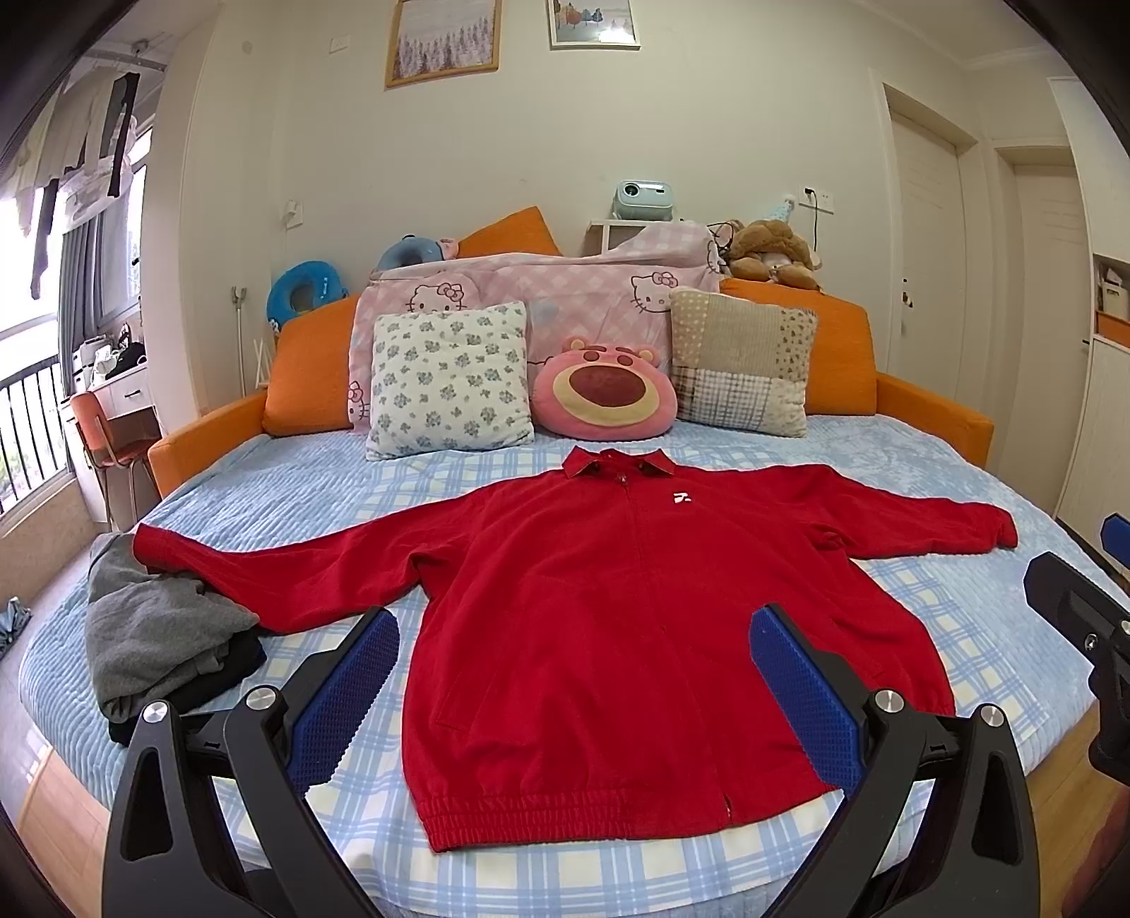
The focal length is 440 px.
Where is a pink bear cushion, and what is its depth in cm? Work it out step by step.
Position in the image: (594, 390)
Edges: (535, 382), (676, 404)
Apparent size = √((676 − 535)² + (404 − 382)²) = 143 px
Actual size ≈ 34.8 cm
Distance = focal length × actual size / apparent size = 440 × 34.8 / 143 = 107.1 cm
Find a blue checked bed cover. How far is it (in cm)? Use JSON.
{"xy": [272, 492], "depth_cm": 78.1}
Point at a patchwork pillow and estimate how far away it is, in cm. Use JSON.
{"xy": [739, 355], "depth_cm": 101.2}
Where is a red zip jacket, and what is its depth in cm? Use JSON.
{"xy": [586, 693], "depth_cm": 34.1}
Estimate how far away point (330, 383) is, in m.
1.08
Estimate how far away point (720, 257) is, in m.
1.23
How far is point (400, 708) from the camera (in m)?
0.36
